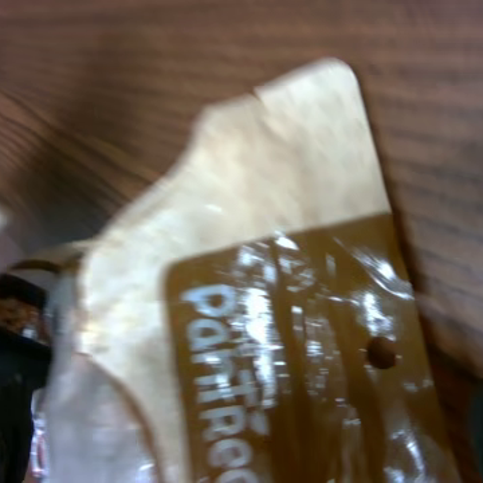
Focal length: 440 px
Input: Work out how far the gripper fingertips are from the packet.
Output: About 2.9 centimetres
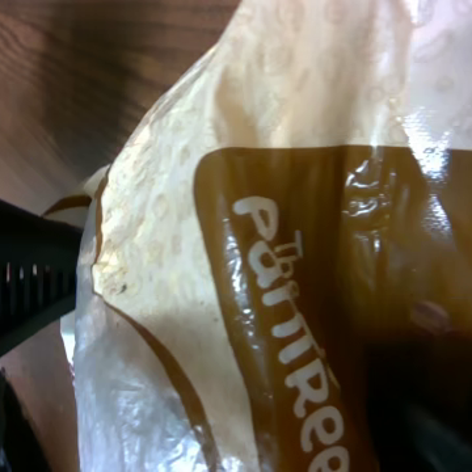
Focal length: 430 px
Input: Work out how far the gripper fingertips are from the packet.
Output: About 4.2 centimetres
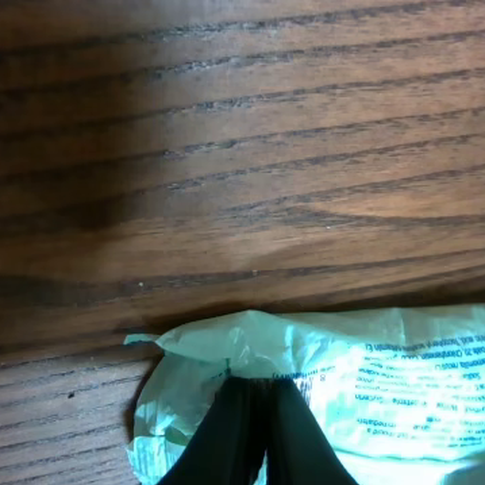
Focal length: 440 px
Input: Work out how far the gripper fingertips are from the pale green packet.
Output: About 5.0 centimetres
